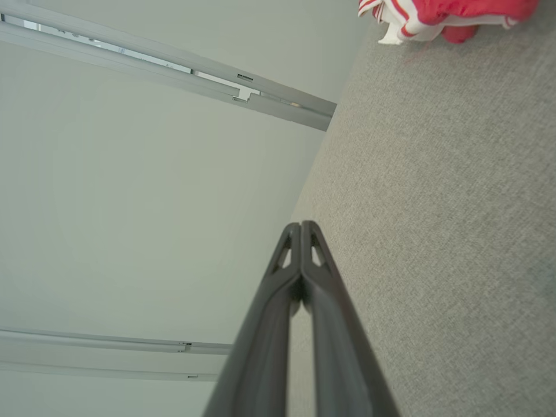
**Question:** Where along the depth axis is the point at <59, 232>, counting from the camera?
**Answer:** I'd say 703 mm.

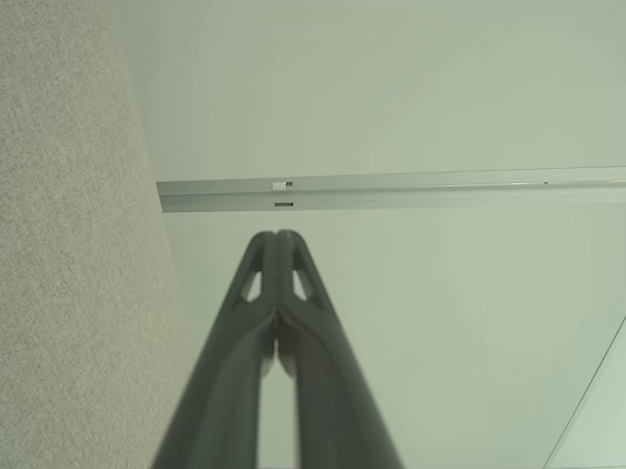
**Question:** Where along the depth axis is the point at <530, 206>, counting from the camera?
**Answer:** I'd say 777 mm.

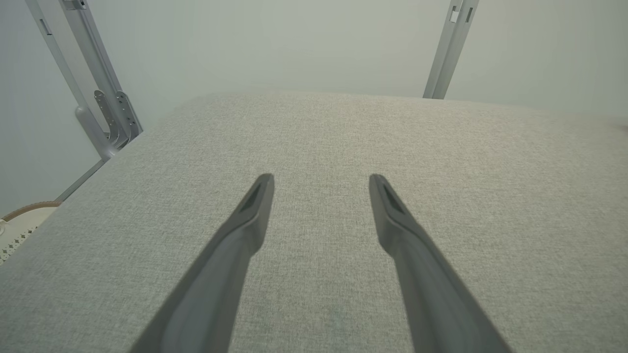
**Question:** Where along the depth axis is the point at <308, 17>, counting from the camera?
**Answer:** I'd say 625 mm.

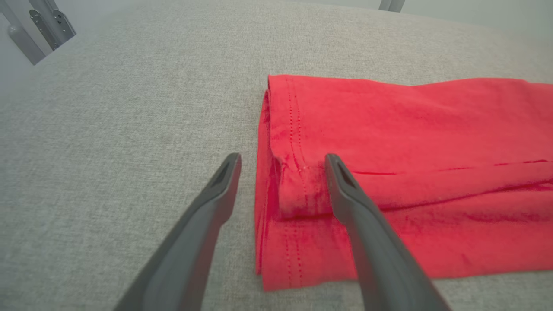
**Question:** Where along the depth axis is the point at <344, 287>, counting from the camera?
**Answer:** I'd say 103 mm.

